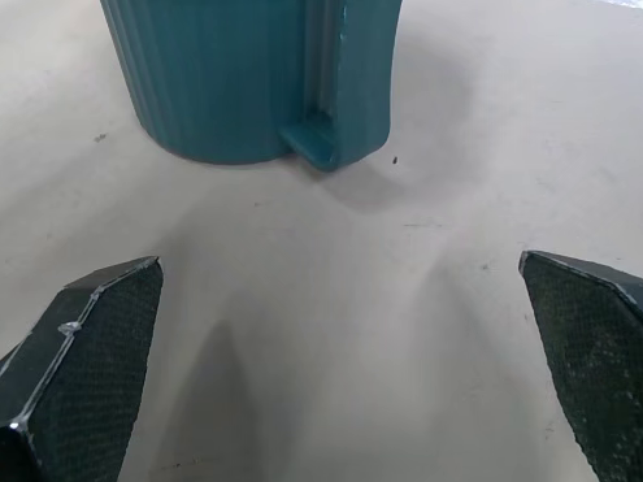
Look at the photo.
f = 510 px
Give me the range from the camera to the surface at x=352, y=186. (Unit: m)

Looks like 0.151 m.

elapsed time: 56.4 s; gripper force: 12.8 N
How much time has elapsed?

The elapsed time is 56.4 s.

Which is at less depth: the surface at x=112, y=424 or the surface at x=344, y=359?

The surface at x=112, y=424 is the nearer one.

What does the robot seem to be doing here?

Reaching for a cup

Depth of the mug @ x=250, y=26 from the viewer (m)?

About 0.119 m from the camera.

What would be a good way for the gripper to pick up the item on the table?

Grasp it by the handle

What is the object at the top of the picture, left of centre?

It is a teal mug with a ribbed side and a handle.

